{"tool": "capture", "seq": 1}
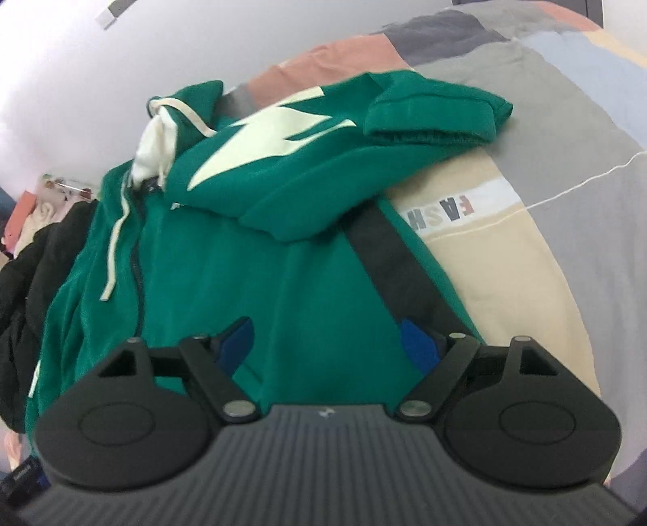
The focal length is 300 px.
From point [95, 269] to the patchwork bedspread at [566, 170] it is 57 centimetres.
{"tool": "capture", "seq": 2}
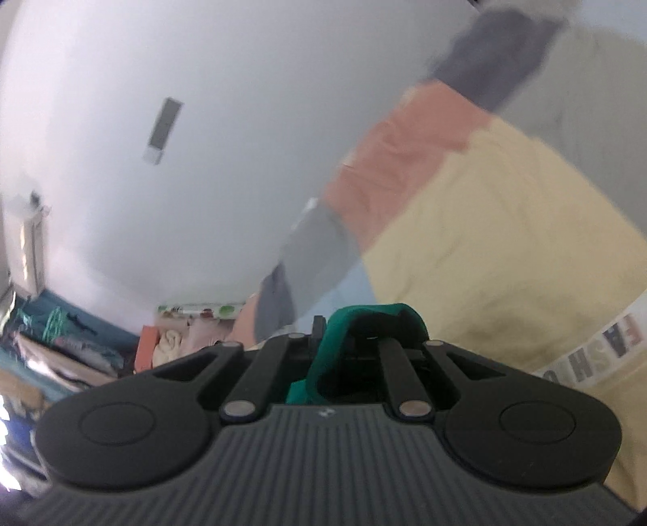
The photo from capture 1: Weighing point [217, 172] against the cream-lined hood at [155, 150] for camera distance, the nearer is point [217, 172].
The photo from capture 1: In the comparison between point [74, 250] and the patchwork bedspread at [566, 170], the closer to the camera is the patchwork bedspread at [566, 170].
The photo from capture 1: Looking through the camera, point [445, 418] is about 5 centimetres away.
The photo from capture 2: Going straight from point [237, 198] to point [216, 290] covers 68 centimetres.
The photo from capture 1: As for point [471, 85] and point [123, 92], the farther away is point [123, 92].
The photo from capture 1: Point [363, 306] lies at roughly 18 centimetres from the camera.
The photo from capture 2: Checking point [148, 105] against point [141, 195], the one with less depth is point [148, 105].
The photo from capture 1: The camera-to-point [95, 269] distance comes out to 35 centimetres.
